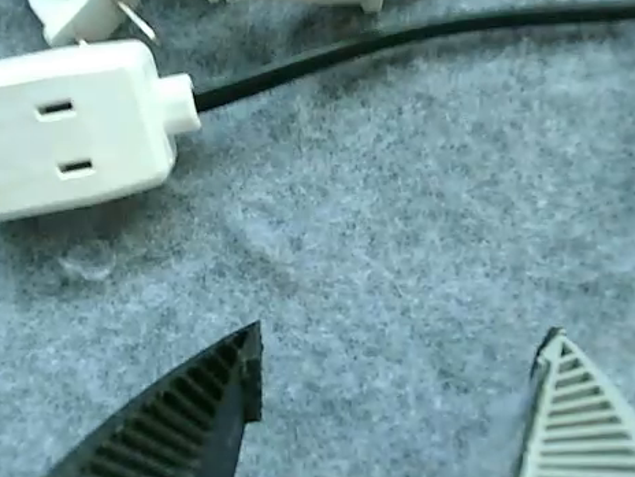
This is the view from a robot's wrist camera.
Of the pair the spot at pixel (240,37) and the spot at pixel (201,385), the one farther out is the spot at pixel (240,37).
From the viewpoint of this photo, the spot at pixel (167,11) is 0.205 m away.
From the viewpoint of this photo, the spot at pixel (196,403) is 0.105 m away.
